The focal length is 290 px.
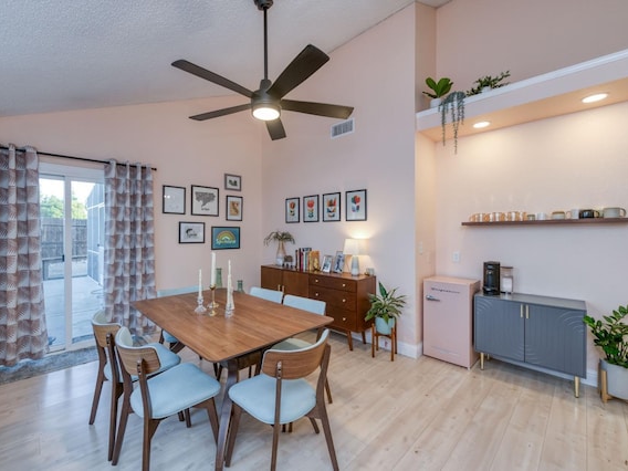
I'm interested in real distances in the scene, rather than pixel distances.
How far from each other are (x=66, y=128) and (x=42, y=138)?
0.86 feet

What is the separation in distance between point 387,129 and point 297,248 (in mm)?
2156

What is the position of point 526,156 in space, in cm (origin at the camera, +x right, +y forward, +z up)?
(219, 311, 82)

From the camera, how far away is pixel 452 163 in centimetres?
359

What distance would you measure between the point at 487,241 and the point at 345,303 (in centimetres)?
175

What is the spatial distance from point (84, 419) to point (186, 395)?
3.88 ft

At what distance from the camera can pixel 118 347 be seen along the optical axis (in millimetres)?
1490

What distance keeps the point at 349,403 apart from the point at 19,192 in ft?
12.5

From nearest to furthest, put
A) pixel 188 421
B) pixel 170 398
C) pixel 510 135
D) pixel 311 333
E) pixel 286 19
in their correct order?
pixel 170 398
pixel 188 421
pixel 286 19
pixel 510 135
pixel 311 333

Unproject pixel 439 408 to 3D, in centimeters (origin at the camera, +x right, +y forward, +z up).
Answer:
(100, 239, -140)

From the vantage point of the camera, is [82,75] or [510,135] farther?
[510,135]

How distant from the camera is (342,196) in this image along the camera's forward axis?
4.03 metres

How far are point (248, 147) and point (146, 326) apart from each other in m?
3.20

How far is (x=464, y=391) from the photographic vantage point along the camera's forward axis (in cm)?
266

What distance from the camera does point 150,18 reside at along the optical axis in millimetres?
1788

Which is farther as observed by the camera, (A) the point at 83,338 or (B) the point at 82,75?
(A) the point at 83,338

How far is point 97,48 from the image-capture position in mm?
1921

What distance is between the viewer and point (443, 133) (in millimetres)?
3077

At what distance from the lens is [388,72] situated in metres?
3.53

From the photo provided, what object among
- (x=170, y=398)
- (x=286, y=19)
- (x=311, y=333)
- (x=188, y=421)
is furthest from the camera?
(x=311, y=333)

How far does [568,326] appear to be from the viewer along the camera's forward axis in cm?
262

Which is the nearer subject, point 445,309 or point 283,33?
point 283,33

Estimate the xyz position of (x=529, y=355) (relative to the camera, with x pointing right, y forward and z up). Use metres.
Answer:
(2.00, 2.81, -1.12)
